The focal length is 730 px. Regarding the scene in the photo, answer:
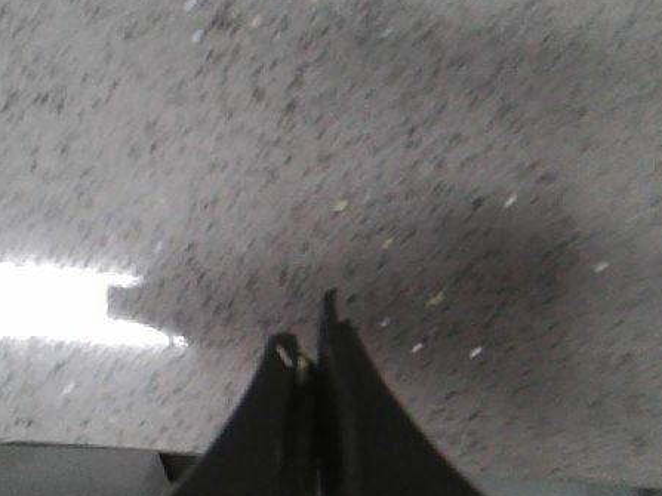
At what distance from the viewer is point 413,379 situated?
0.251 metres

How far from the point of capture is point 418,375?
25.1 centimetres

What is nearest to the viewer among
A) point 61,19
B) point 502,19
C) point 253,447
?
point 253,447

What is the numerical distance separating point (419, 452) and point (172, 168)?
17.4cm

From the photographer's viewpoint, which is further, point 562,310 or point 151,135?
point 562,310

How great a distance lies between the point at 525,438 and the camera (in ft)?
0.843

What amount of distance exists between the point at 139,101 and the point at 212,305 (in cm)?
7.1

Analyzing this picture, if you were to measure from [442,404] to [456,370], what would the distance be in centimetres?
1.2

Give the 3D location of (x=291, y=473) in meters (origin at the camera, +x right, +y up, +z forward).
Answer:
(-0.004, -0.024, 0.079)

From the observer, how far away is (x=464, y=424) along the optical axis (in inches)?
10.00

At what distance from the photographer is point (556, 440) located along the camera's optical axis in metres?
0.258

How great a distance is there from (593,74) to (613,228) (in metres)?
0.054

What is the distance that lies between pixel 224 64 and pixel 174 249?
0.063 m

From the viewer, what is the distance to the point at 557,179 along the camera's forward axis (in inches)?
10.02

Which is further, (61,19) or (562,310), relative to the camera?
(562,310)

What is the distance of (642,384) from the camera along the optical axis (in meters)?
0.262

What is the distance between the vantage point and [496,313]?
254mm

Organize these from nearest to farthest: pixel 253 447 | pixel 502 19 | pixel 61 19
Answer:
pixel 253 447 → pixel 61 19 → pixel 502 19

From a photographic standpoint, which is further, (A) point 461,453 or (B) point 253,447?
(A) point 461,453

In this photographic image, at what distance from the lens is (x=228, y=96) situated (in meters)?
0.238

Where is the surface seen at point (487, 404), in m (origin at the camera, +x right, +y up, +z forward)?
(0.053, -0.052, 0.255)

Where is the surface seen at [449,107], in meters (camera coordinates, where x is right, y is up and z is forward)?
(0.040, 0.048, 0.248)
